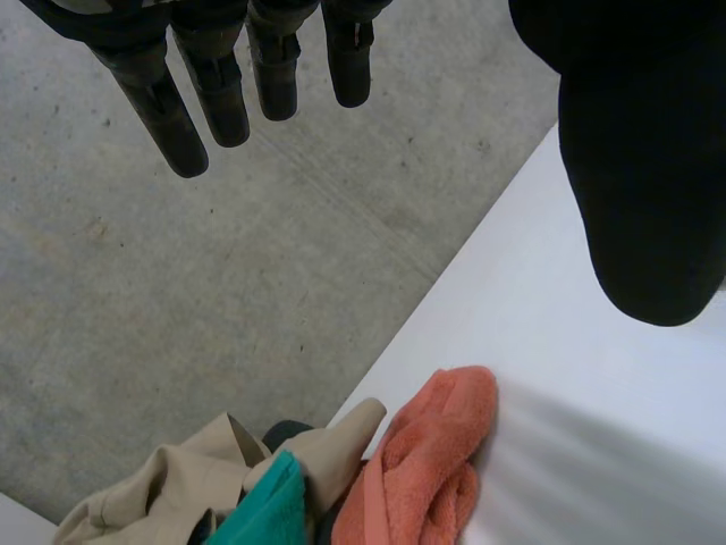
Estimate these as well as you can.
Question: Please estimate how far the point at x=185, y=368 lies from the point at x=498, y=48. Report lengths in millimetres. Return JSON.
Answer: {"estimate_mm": 684}

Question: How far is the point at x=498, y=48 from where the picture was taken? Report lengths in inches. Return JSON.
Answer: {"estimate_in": 28.2}

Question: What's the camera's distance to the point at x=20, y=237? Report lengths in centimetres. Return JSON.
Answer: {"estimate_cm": 55.6}

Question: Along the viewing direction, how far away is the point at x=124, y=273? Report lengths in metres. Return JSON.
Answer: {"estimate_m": 0.584}

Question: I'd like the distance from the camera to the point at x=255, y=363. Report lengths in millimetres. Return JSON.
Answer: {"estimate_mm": 625}

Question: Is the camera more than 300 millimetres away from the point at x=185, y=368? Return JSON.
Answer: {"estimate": true}

